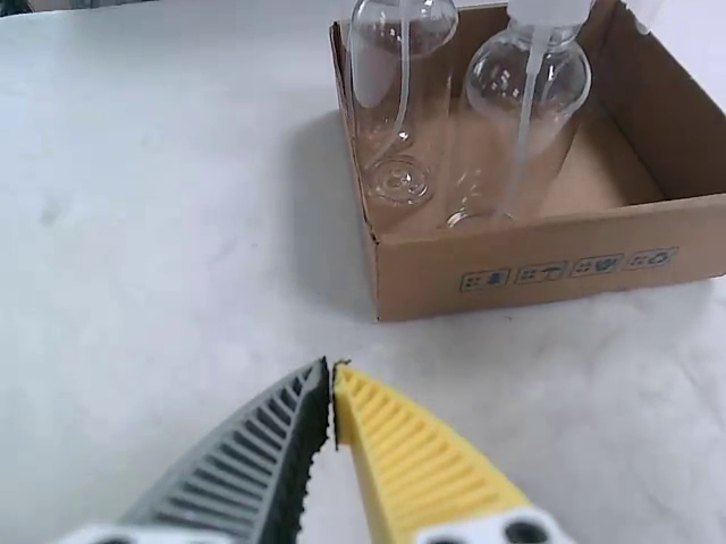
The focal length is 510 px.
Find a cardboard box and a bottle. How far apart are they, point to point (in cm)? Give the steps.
Cardboard box: pixel (631, 218), depth ~ 18.0 cm
Bottle: pixel (528, 79), depth ~ 16.2 cm
Offset in the image plane ~ 5.9 cm
Depth offset = 18.0 - 16.2 = 1.8 cm
Total distance = sqrt(offset in the image plane**2 + depth offset**2) = sqrt(5.9**2 + 1.8**2) = 6.2 cm
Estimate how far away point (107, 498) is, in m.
0.183
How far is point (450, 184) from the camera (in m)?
0.231
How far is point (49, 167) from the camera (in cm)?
29.2
